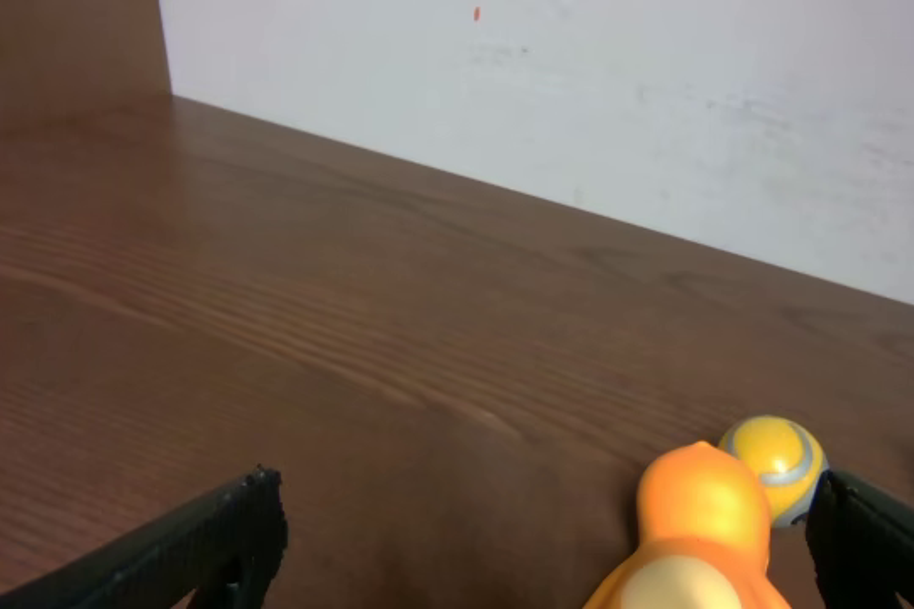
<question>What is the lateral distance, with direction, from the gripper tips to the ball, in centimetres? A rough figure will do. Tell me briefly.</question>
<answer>Around 12 centimeters right.</answer>
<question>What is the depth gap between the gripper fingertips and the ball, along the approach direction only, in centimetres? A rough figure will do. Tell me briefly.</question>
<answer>About 15 centimeters, forward only.</answer>
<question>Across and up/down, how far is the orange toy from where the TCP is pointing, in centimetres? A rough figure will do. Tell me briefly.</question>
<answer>The offset is 6 centimeters right and 10 centimeters down.</answer>
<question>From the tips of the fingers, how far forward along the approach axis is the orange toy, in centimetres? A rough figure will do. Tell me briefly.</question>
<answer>That'd be 7 centimeters.</answer>
